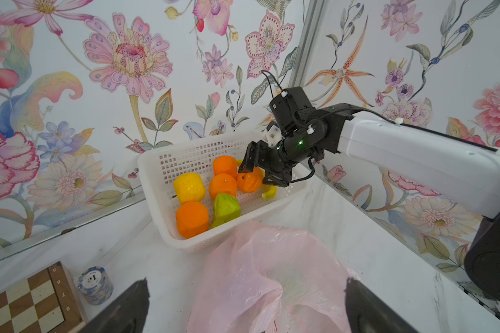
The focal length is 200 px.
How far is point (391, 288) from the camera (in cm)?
44.4
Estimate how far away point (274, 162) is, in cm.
41.8
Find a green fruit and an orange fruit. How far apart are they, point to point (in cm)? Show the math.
Green fruit: at (226, 206), depth ≈ 44.1 cm
Orange fruit: at (223, 184), depth ≈ 49.8 cm
Offset in the image plane ≈ 4.4 cm
Depth offset = 49.8 - 44.1 = 5.7 cm
Straight-line distance = sqrt(offset in the image plane^2 + depth offset^2) = sqrt(4.4^2 + 5.7^2) = 7.2 cm
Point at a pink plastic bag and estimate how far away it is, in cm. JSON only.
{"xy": [271, 285], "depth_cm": 27.6}
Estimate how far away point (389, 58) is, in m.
0.493
